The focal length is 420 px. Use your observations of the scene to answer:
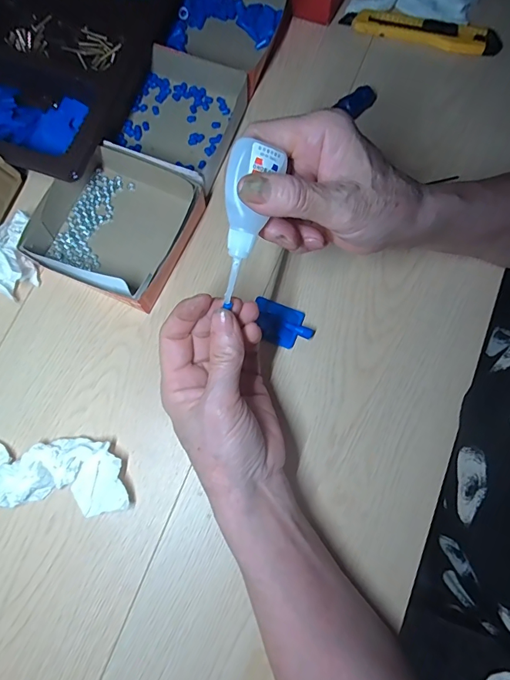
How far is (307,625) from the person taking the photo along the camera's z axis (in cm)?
25.9

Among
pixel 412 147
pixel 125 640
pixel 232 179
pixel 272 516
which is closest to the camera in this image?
pixel 232 179

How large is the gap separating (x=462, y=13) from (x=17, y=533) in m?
0.643

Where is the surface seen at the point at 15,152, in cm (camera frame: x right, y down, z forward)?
(-20.3, -15.9, 35.3)

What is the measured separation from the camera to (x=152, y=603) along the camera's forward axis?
1.034 ft

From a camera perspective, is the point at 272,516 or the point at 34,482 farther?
the point at 34,482

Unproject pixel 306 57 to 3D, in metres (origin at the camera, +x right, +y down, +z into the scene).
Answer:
(0.053, -0.294, 0.433)

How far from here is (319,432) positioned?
1.142 ft

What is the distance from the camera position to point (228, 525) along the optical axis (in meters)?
0.272

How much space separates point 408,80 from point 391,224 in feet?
0.876

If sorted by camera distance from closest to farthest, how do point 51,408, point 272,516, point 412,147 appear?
1. point 272,516
2. point 51,408
3. point 412,147

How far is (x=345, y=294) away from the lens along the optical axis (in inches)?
14.63

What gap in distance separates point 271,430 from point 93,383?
16.3 cm

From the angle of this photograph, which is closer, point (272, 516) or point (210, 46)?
point (272, 516)

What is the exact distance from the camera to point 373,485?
340 millimetres

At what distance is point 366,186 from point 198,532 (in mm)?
279

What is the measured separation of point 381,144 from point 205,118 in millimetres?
176

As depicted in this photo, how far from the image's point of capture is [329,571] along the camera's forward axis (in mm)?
285

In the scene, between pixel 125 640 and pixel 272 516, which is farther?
pixel 125 640

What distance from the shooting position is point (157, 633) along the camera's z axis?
309mm

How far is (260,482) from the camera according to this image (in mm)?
278

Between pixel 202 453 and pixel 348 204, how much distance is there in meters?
0.177

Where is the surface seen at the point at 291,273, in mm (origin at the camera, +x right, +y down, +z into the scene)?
(33, -60, 375)
